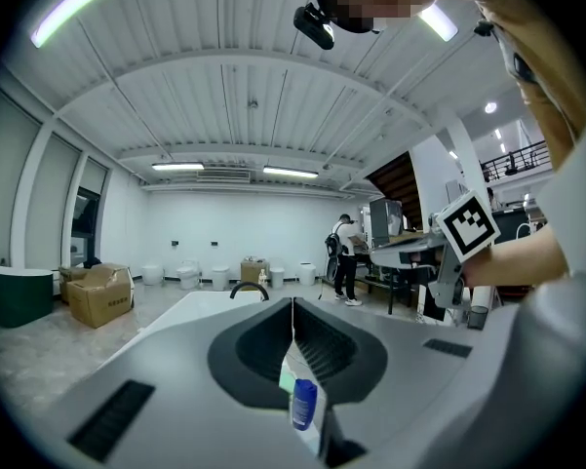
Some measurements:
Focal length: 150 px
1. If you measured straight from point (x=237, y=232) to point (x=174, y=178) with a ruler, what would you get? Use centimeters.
233.9 centimeters.
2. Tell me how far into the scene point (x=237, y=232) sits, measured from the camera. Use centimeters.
373.8 centimeters.
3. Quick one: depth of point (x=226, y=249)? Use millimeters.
3632 millimeters.
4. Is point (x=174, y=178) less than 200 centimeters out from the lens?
No.
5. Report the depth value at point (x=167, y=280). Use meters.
3.130 meters.
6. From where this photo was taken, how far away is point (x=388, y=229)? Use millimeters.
2684 millimeters.
